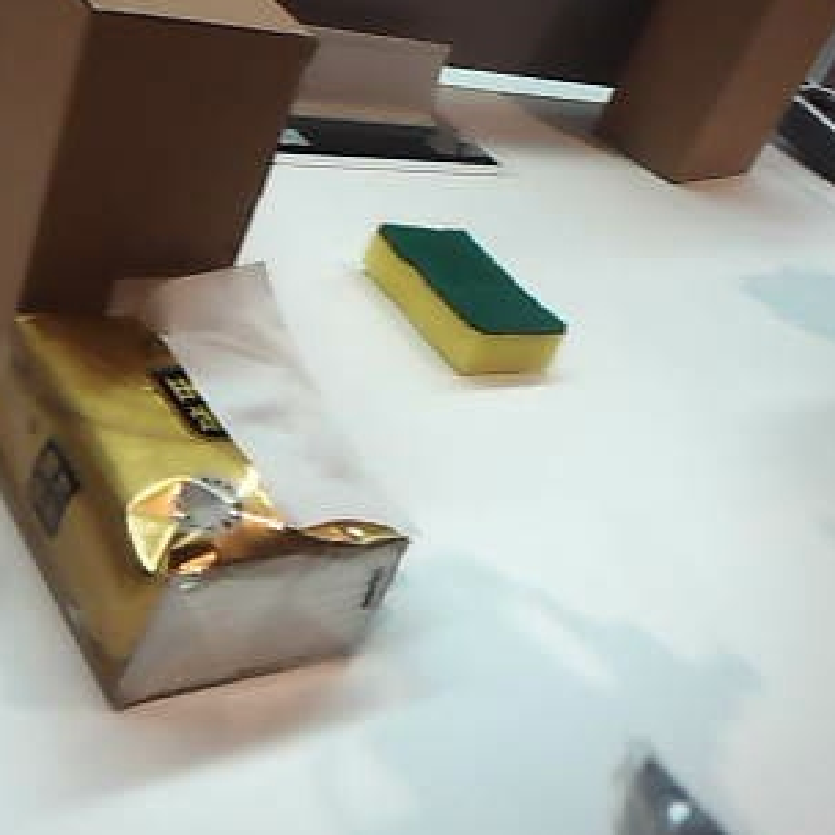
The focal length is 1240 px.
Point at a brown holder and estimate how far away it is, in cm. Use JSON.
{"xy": [748, 28], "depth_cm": 103.0}
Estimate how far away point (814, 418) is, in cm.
76.3
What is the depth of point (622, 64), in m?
1.183
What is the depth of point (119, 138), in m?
0.434
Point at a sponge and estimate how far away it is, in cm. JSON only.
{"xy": [465, 298], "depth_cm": 66.8}
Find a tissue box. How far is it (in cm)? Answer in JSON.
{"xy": [185, 525], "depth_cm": 38.0}
